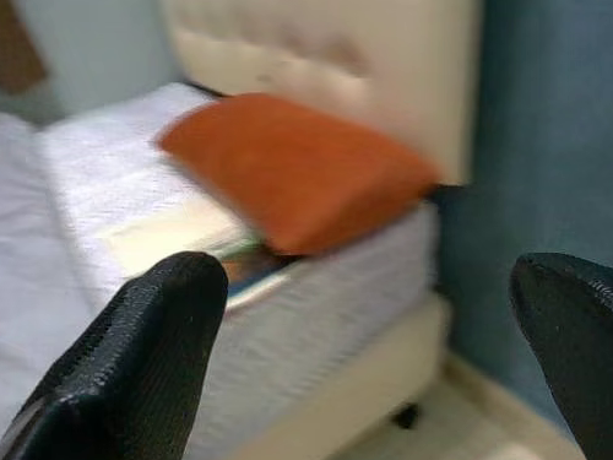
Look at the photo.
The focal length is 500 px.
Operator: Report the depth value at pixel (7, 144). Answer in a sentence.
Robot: The camera is separated from pixel (7, 144) by 41.6 in.
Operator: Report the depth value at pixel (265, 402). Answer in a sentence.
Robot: The camera is separated from pixel (265, 402) by 25.2 in.
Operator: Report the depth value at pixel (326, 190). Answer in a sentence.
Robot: The camera is separated from pixel (326, 190) by 23.1 in.
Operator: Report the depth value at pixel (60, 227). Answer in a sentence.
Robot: The camera is separated from pixel (60, 227) by 30.6 in.
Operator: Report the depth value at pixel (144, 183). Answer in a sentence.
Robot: The camera is separated from pixel (144, 183) by 34.7 in.
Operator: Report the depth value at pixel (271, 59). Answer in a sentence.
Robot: The camera is separated from pixel (271, 59) by 36.4 in.
